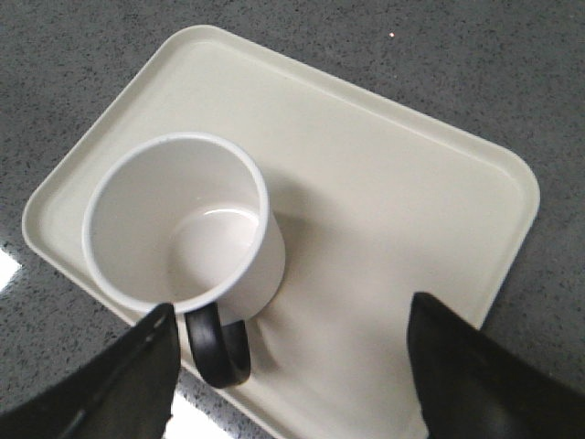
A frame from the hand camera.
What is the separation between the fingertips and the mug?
Around 21.3 cm
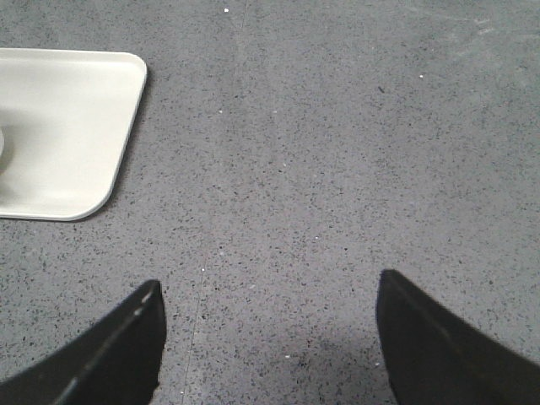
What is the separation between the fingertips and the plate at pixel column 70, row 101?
Around 42.0 cm
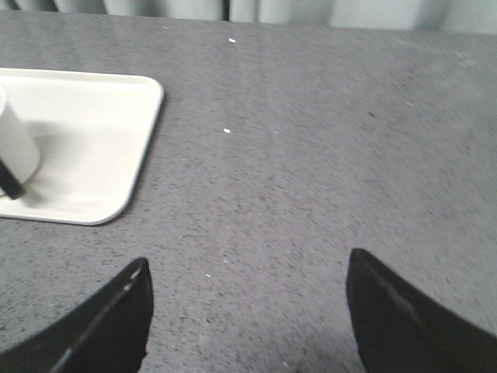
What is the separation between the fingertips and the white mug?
Around 36.2 cm
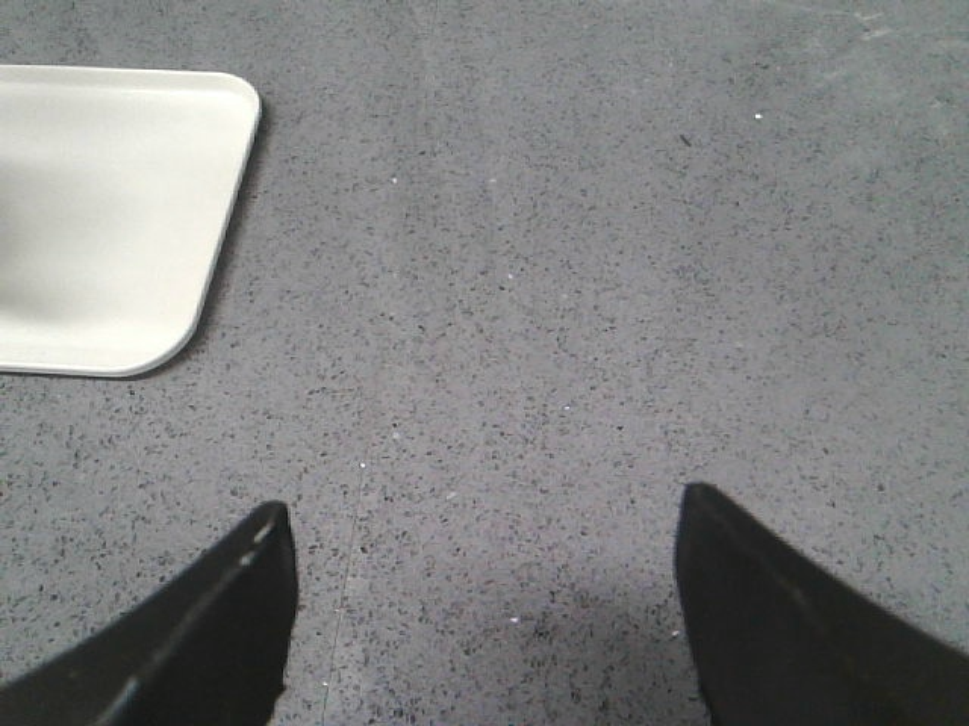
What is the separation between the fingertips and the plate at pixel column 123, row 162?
Around 41.9 cm
